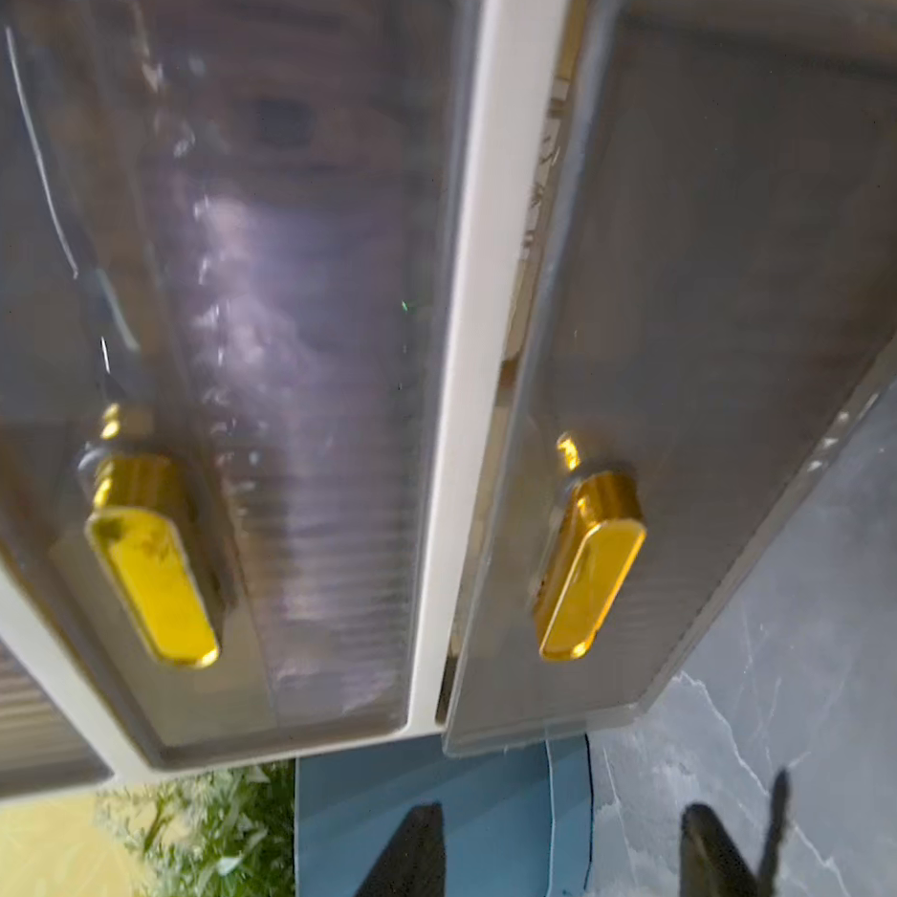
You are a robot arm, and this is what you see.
Prompt: I'm about to grab the gold handle seen at (138, 501). How wide is it?
Response: Roughly 15 millimetres.

